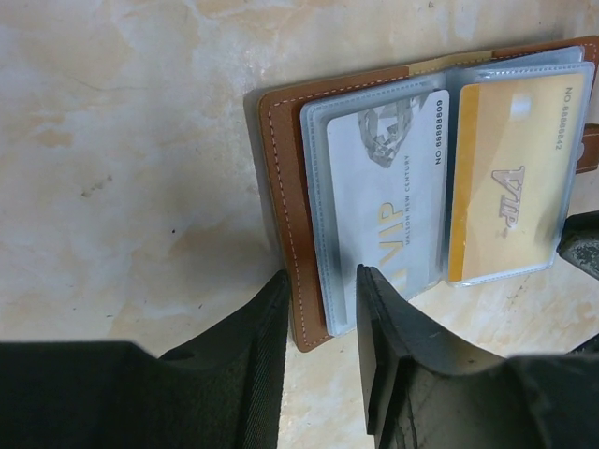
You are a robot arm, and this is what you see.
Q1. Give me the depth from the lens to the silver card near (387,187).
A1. The camera is 5.7in from the silver card near (387,187).

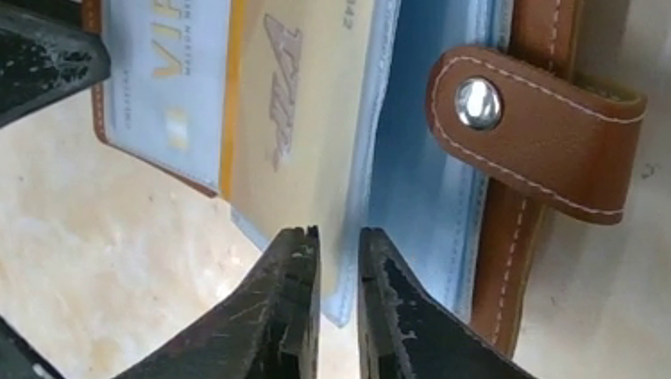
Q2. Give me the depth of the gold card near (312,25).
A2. The camera is 6.0in from the gold card near (312,25).

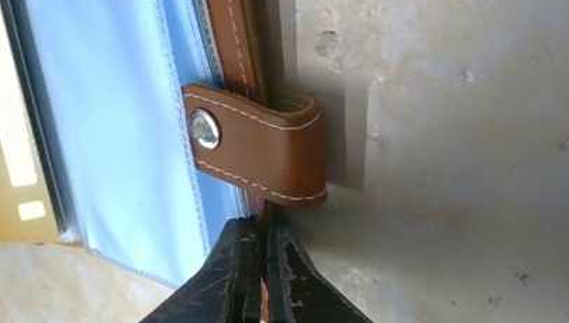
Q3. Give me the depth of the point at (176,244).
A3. The camera is 6.2in from the point at (176,244).

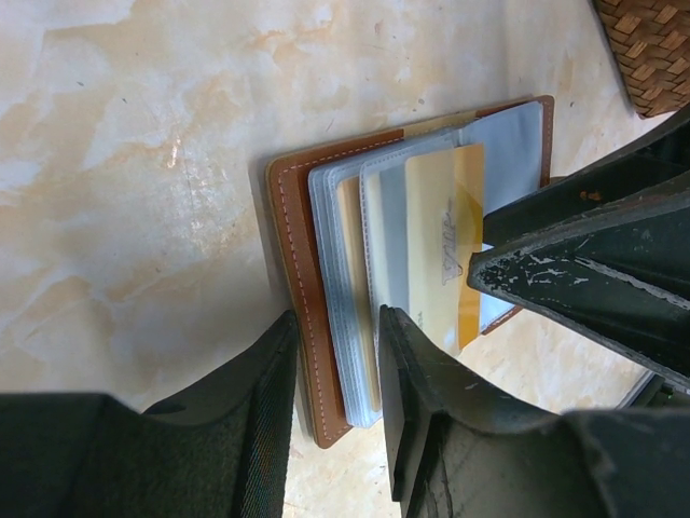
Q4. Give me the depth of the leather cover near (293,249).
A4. The camera is 5.4in from the leather cover near (293,249).

